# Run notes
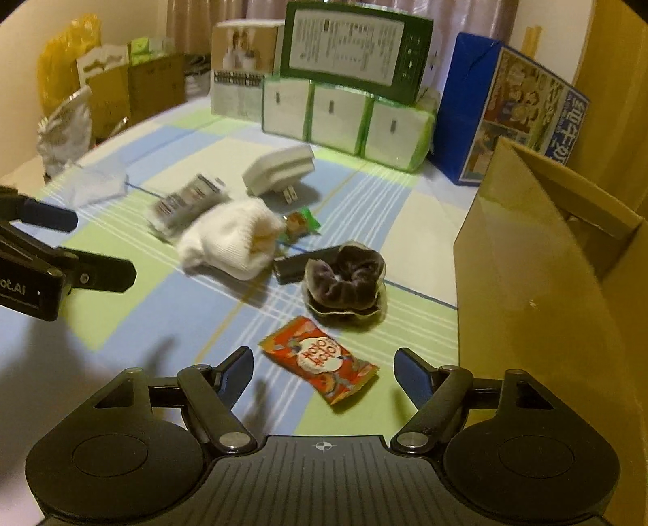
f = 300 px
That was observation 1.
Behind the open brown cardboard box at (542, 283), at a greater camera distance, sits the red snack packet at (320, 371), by 5.7 centimetres.
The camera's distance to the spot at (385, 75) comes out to 31.9 centimetres.
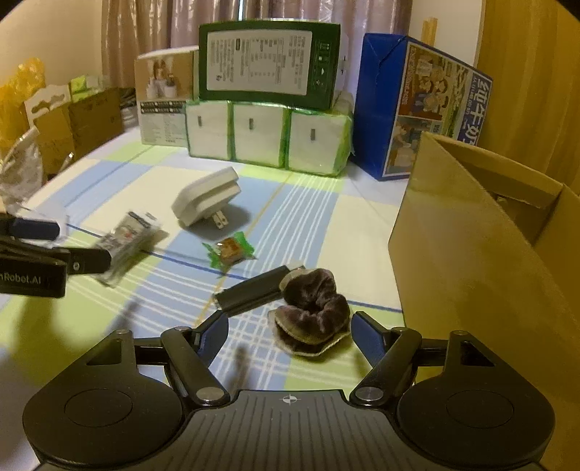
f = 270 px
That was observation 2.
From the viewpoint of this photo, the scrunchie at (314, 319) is 17.0 centimetres away.
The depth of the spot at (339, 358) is 18.1 centimetres.
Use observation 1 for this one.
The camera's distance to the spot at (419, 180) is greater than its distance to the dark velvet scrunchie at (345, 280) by 17.3 centimetres.
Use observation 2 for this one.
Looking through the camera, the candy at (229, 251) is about 23.6 centimetres away.
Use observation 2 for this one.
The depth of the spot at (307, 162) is 37.6 centimetres.
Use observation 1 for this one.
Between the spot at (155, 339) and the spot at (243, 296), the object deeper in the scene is the spot at (243, 296).
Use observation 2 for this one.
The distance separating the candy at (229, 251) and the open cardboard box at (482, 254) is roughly 19.5 centimetres.
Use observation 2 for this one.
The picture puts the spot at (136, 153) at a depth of 42.2 centimetres.
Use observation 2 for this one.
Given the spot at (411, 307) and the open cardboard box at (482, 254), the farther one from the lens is the spot at (411, 307).
